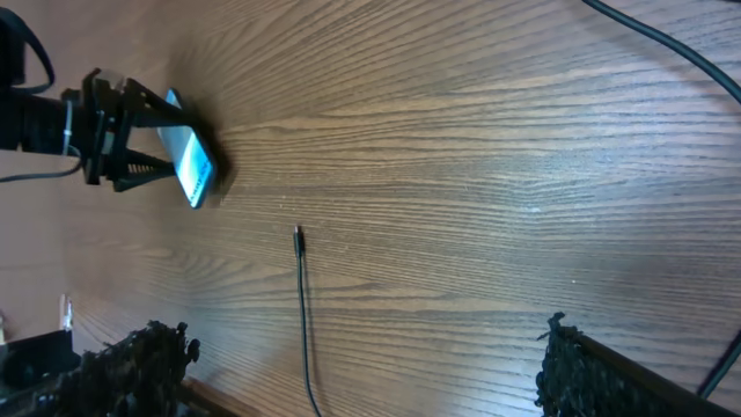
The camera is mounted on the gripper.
the phone left/right from fingers - Left 9.2 inches.
the phone forward offset from the fingertips along the approach axis - 15.0 inches.
